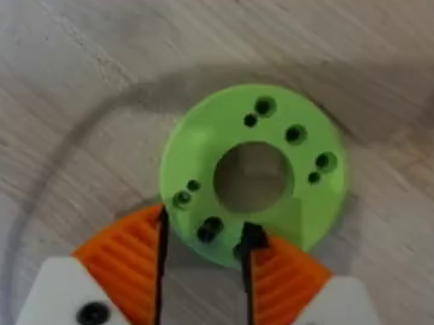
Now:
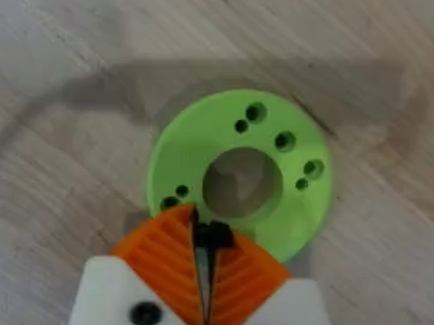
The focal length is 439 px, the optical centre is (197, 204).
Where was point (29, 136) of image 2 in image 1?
[51, 135]
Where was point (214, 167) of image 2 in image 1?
[225, 162]
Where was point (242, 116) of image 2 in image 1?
[251, 110]
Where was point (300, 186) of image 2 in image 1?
[312, 180]
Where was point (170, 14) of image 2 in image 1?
[182, 16]
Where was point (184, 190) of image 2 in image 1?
[195, 184]
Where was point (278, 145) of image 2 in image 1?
[289, 139]
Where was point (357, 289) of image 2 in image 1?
[377, 291]
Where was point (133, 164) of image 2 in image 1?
[148, 162]
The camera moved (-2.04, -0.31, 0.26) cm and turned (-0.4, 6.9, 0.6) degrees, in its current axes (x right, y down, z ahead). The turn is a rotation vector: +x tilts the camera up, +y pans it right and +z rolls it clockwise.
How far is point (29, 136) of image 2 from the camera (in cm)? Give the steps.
In image 1: (51, 135)
Lens distortion: small
Corrected for the turn = (51, 135) rotated by (0.4, -6.9, -0.6) degrees = (-11, 130)
Disparity in x = -11 - 29 = -40 px
Pixels from centre = -11 - 197 = -208 px
Depth = (focal length * move right - pixels from centre * move ahead) / disparity = (439 * (-2.04) - (-208) * 0.26) / (-40) = (-895.56 - (-54.08)) / (-40) = -841.48 / (-40) = 21.0 cm
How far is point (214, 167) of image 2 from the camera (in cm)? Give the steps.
In image 1: (225, 162)
Lens distortion: small
Corrected for the turn = (225, 162) rotated by (0.4, -6.9, -0.6) degrees = (172, 159)
Disparity in x = 172 - 214 = -42 px
Pixels from centre = 172 - 197 = -25 px
Depth = (focal length * move right - pixels from centre * move ahead) / disparity = (439 * (-2.04) - (-25) * 0.26) / (-42) = (-895.56 - (-6.5)) / (-42) = -889.06 / (-42) = 21.2 cm
